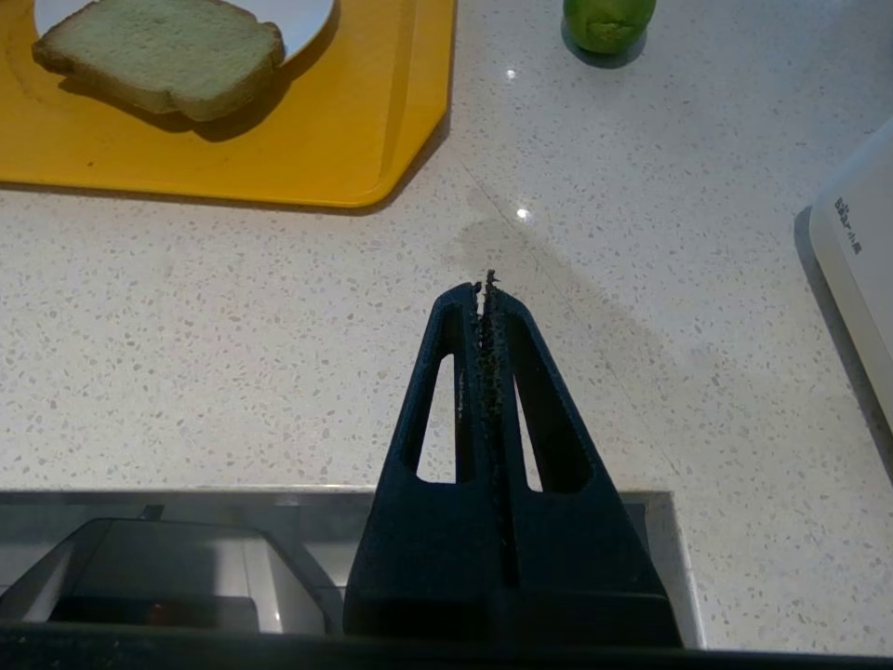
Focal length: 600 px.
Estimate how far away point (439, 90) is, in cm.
37.1
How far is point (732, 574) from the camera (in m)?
0.285
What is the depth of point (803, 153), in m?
0.403
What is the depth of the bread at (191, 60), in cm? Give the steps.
Real size ~ 15.6 cm
Endpoints: (34, 60), (283, 60)
Apparent size = 283 - 34 = 249 px
Distance from the camera = focal length * real size / apparent size = 600 * 15.6 / 249 = 37.6 cm
